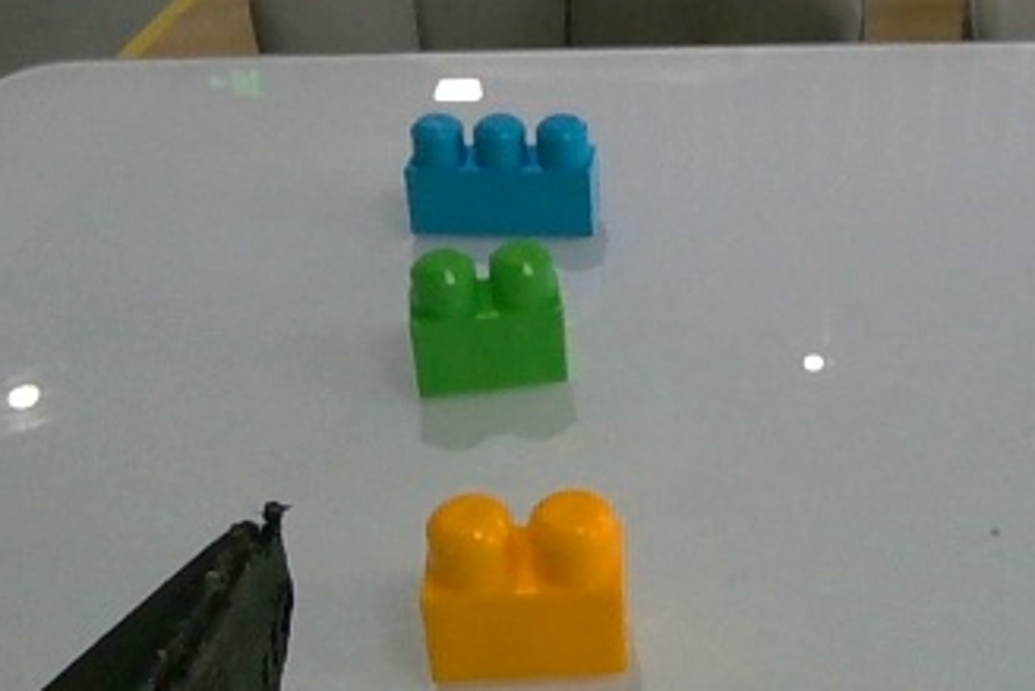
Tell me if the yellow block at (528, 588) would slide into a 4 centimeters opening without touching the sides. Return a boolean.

false

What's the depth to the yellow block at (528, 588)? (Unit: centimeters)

38.1

